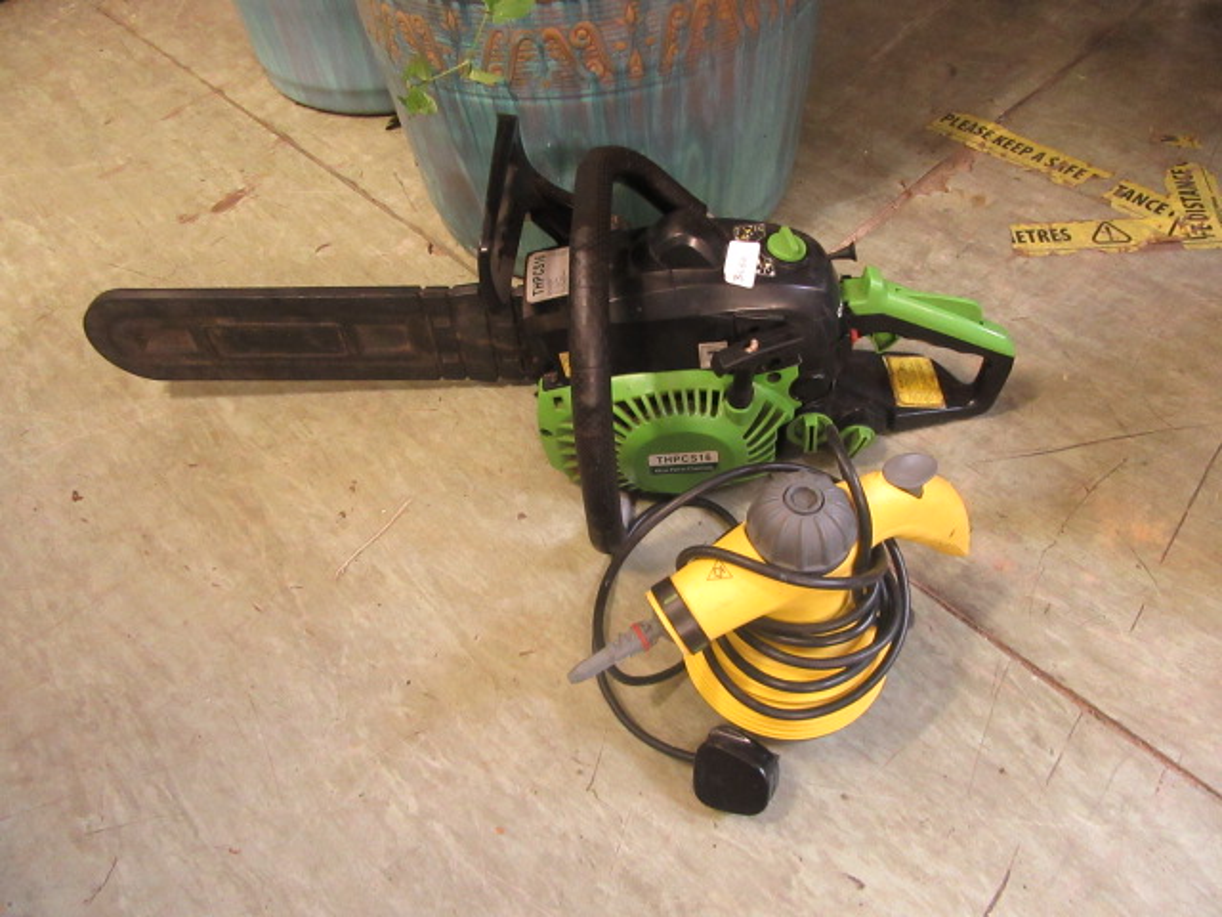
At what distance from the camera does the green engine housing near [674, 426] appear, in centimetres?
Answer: 94.0cm
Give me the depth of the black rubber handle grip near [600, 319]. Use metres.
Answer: 0.779m
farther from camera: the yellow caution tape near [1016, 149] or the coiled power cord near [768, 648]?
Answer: the yellow caution tape
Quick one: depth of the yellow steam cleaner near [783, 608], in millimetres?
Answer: 800mm
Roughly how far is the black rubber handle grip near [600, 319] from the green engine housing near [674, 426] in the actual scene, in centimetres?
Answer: 18.5cm
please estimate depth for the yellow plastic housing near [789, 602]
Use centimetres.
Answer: 78.7cm
